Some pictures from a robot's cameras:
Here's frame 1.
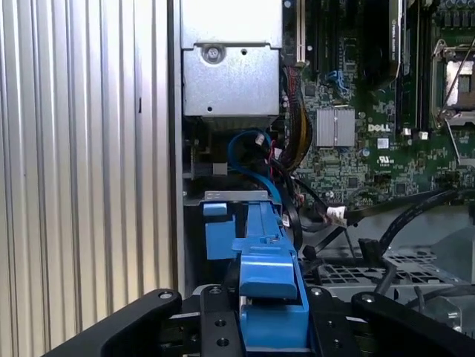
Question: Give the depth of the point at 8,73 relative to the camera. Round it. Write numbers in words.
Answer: thirty-four centimetres

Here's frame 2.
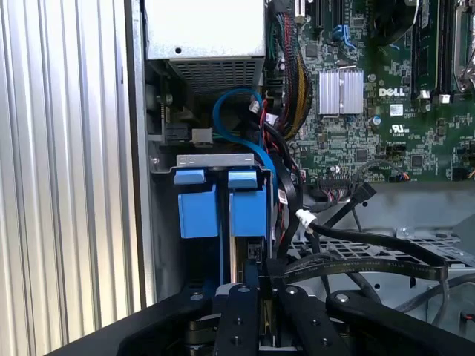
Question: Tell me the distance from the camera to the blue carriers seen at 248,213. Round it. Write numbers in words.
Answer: seventeen centimetres

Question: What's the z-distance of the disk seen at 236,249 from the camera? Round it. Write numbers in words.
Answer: eighteen centimetres

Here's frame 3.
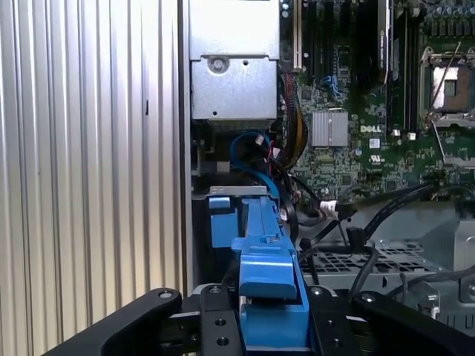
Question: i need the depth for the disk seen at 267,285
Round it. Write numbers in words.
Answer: ten centimetres

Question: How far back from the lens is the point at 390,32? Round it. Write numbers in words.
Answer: twenty-eight centimetres

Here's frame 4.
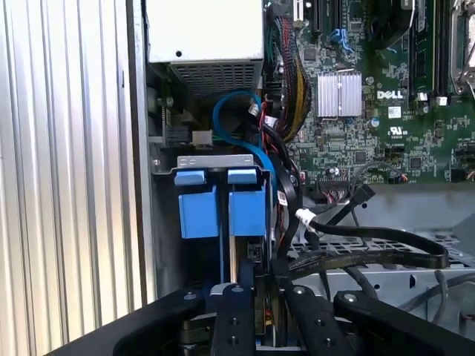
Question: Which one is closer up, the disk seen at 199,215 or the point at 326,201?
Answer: the disk seen at 199,215

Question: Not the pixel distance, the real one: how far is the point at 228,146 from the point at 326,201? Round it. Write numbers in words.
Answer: thirteen centimetres

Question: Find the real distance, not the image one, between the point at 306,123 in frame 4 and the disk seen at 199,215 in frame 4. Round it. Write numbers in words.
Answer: eighteen centimetres

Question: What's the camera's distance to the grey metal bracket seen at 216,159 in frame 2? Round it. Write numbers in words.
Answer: seventeen centimetres

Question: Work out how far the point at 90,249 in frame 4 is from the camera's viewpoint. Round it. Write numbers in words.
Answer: thirty-three centimetres

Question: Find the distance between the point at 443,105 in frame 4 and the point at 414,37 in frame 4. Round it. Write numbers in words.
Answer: eight centimetres

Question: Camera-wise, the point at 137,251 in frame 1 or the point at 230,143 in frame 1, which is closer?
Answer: the point at 230,143 in frame 1

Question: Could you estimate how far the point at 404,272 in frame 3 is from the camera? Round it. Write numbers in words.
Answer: thirty centimetres

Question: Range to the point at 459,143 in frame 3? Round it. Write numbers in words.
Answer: thirty-seven centimetres

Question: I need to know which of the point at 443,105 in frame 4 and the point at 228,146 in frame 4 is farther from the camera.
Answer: the point at 443,105 in frame 4

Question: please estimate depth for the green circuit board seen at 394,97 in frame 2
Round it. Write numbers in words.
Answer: twenty-nine centimetres

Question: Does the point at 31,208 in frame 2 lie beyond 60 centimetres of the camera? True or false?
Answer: false

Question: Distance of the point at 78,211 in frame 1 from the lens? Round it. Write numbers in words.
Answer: thirty-five centimetres

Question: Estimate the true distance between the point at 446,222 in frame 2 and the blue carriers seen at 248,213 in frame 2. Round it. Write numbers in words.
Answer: twenty-seven centimetres

